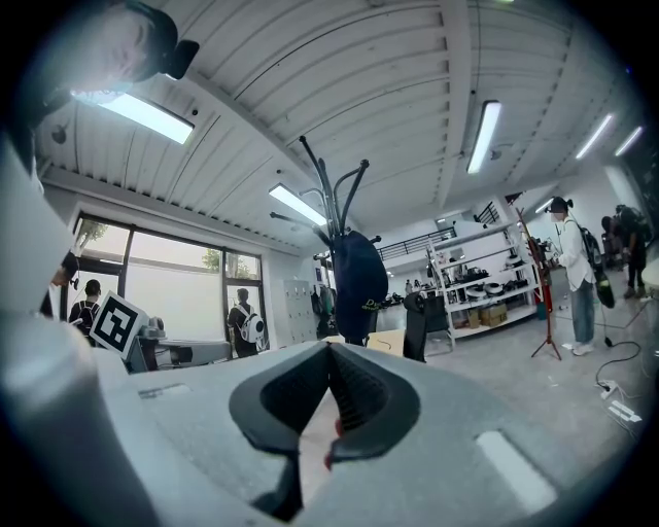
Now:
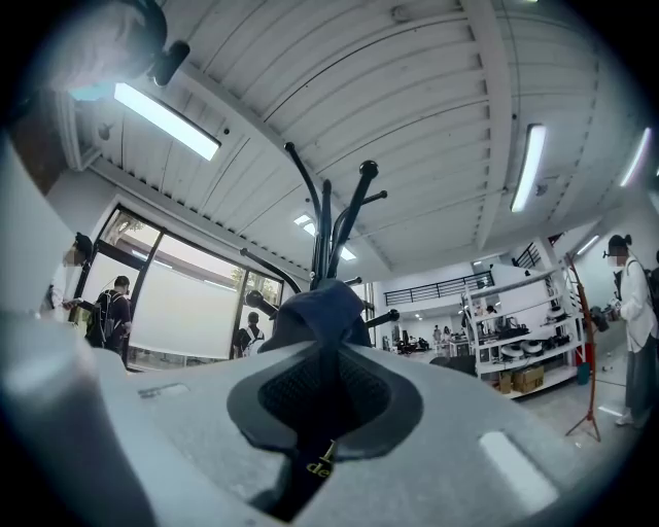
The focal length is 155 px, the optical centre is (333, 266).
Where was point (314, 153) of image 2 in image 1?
[284, 127]
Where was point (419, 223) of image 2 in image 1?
[384, 186]
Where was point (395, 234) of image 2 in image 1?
[363, 197]
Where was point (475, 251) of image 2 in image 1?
[436, 209]
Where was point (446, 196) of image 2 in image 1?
[407, 160]
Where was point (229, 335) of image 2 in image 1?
[219, 317]
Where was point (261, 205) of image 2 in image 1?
[231, 182]
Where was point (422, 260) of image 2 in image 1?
[389, 220]
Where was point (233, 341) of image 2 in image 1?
[226, 322]
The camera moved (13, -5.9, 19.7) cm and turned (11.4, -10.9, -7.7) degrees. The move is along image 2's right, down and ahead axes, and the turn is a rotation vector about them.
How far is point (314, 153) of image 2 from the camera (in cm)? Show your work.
Match in image 1: (284, 127)
Lens distortion: too large to triangulate
Depth ≈ 129.9 cm
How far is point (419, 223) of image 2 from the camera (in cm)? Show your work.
Match in image 1: (384, 186)
Lens distortion: too large to triangulate
Depth ≈ 212.3 cm
